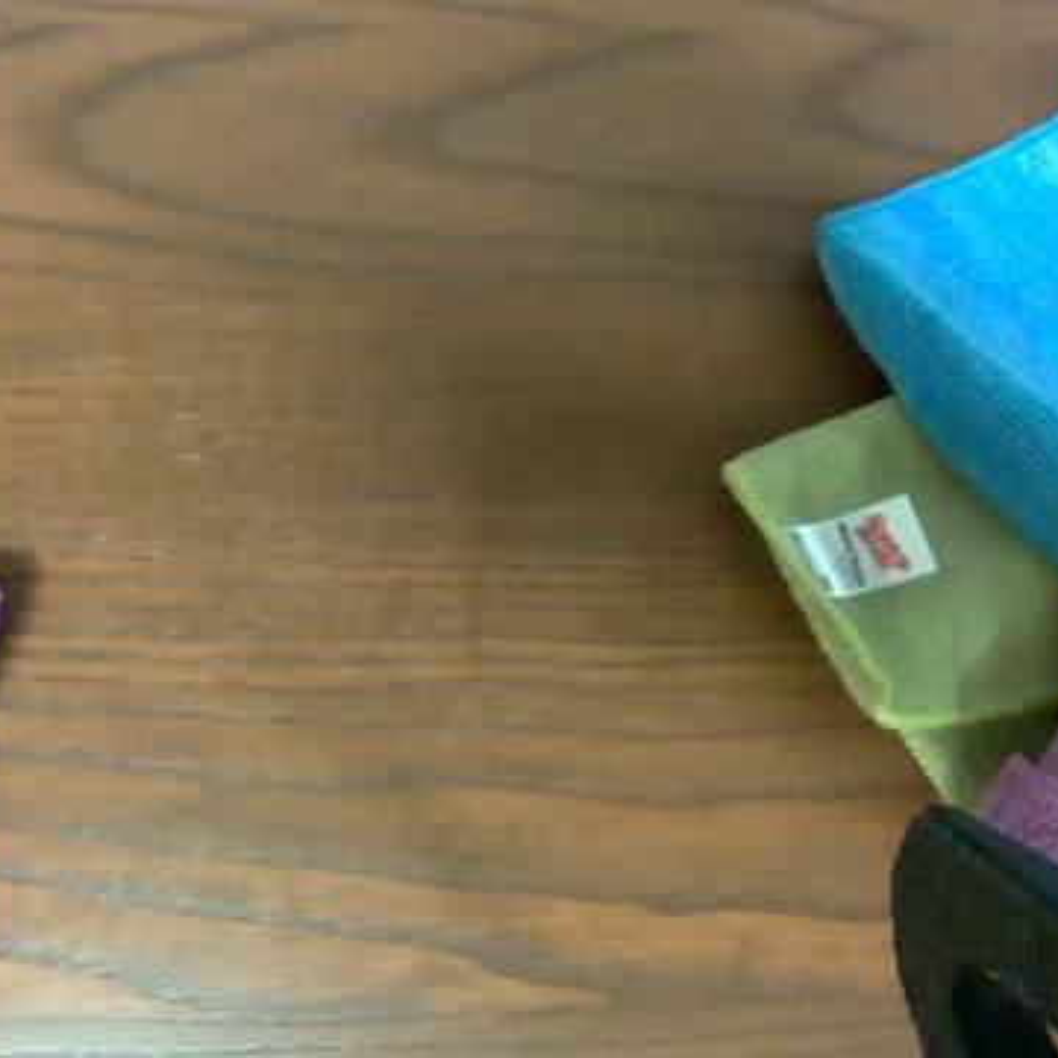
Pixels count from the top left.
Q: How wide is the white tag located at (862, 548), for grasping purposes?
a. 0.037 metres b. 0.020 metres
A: b. 0.020 metres
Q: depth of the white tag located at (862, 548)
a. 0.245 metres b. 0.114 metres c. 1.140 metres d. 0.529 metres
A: a. 0.245 metres
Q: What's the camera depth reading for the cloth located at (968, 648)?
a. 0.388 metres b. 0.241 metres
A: b. 0.241 metres
